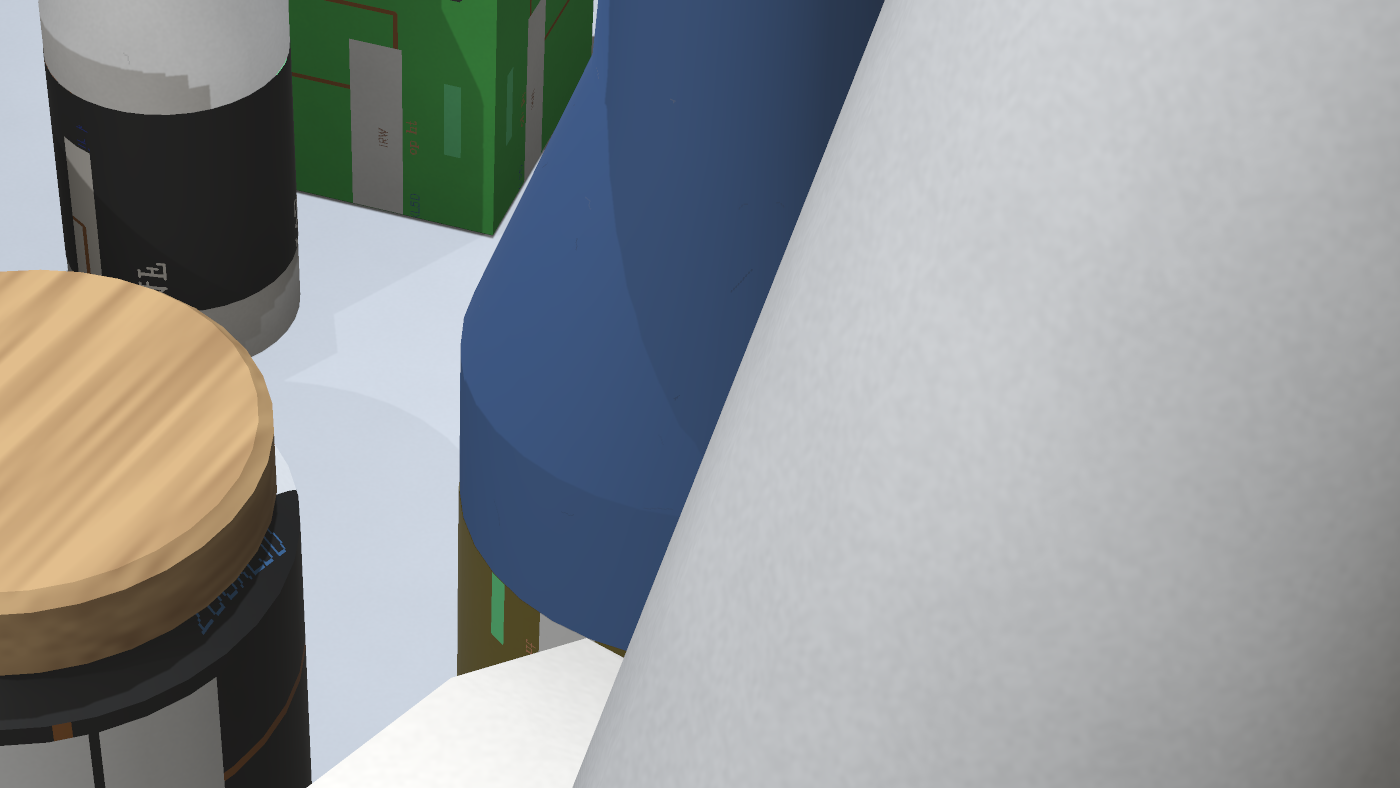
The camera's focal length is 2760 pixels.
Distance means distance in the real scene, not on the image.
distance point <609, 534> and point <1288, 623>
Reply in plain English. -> Measured point to point, point <609, 534> and point <1288, 623> are 17cm apart.
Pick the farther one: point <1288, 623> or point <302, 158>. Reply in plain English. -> Seen from the camera, of point <1288, 623> and point <302, 158> the further one is point <302, 158>.
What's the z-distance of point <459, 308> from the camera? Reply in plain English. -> In this image, the depth of point <459, 308> is roughly 55cm.
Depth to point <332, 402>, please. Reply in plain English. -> From the lens, point <332, 402> is about 52cm away.
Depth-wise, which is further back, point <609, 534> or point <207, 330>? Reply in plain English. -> Between point <609, 534> and point <207, 330>, the object deeper in the scene is point <207, 330>.
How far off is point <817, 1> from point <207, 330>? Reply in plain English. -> Measured in 3D, the distance from point <207, 330> to point <817, 1> is 14cm.
